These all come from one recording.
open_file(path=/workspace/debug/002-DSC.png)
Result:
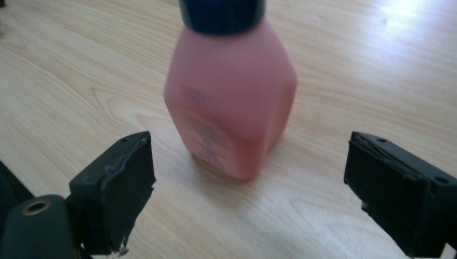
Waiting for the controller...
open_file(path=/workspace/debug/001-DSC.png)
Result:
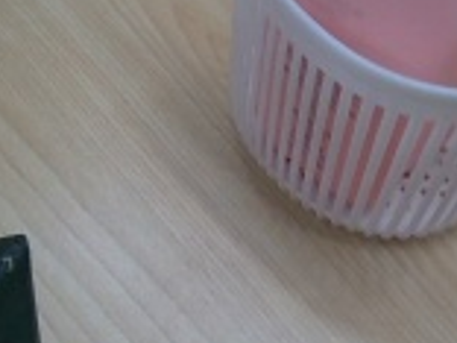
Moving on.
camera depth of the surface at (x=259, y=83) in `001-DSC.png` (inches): 9
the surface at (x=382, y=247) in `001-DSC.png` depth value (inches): 10
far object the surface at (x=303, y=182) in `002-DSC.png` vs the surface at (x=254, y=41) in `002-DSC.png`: surface at (x=303, y=182) in `002-DSC.png`
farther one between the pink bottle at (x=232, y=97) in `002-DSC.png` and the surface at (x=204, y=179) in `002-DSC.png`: surface at (x=204, y=179) in `002-DSC.png`
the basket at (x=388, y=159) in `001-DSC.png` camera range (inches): 8
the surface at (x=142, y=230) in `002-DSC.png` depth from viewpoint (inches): 6
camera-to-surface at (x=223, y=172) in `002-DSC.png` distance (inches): 7
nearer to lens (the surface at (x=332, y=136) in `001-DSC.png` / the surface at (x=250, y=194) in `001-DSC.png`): surface at (x=332, y=136) in `001-DSC.png`
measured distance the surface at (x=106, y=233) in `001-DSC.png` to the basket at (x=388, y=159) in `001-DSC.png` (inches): 4
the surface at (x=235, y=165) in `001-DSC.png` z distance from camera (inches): 11
